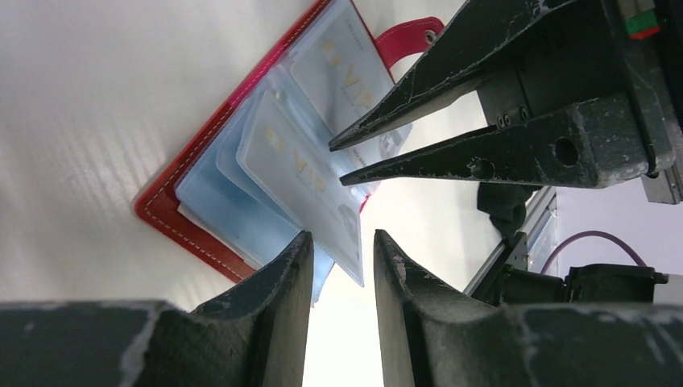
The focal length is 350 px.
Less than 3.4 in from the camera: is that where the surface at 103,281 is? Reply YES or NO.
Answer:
NO
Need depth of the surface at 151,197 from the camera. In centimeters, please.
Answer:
13 cm from the camera.
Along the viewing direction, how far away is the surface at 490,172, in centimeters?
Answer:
It's roughly 12 cm from the lens.
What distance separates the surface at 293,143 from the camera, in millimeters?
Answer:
Depth: 160 mm.
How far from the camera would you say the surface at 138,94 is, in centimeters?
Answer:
Looks like 12 cm.
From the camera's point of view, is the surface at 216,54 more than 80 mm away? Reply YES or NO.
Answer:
YES
